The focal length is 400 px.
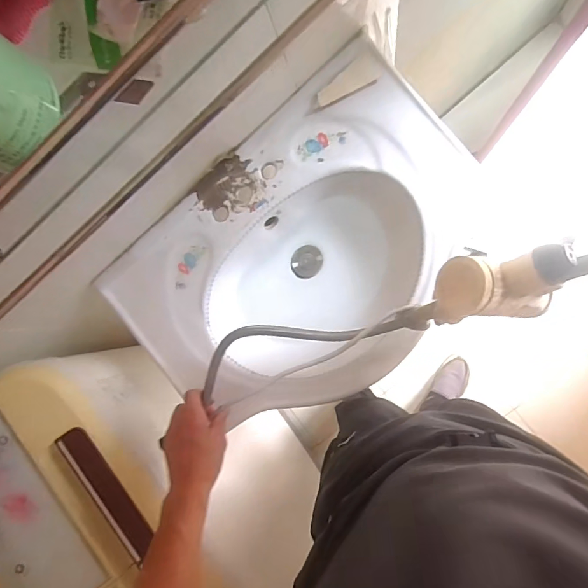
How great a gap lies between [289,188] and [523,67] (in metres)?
1.01

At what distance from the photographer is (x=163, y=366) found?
0.71 meters

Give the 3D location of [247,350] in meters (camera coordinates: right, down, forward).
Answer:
(-0.079, 0.098, 0.698)

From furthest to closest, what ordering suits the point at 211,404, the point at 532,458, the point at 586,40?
the point at 586,40 > the point at 211,404 > the point at 532,458

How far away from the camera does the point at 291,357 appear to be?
696 millimetres

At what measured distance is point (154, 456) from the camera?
2.240 feet

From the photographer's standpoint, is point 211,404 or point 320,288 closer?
point 211,404

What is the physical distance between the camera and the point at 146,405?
0.74m

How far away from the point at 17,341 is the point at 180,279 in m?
0.32

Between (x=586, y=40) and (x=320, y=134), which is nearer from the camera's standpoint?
(x=320, y=134)

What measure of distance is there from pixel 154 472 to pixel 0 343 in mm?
348

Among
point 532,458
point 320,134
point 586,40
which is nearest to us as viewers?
point 532,458

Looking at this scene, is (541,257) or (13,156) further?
(541,257)

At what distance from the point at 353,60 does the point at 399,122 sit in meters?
0.12

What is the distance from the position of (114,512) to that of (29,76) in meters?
0.60

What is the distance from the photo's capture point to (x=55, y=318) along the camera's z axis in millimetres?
800

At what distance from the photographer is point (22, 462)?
2.060 feet

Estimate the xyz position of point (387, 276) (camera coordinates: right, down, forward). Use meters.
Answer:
(0.171, -0.031, 0.733)

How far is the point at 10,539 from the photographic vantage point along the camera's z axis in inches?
24.44

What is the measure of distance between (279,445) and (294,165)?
2.629ft

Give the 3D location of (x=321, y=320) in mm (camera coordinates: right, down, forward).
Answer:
(55, 54, 808)

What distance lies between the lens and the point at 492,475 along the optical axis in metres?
0.33

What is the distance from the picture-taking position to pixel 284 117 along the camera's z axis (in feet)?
2.23
